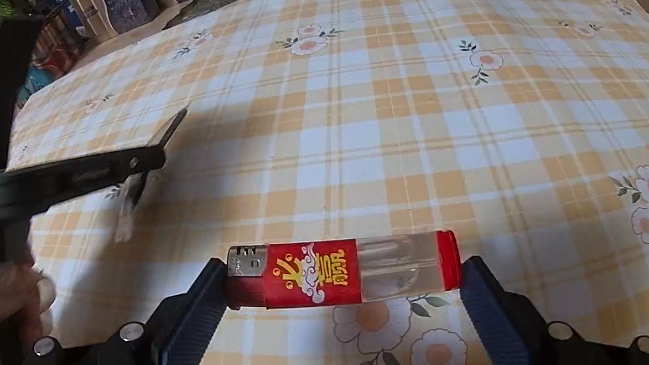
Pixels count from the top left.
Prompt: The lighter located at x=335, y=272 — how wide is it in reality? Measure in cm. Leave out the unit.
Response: 2.2

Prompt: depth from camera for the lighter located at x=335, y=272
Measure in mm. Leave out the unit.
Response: 112

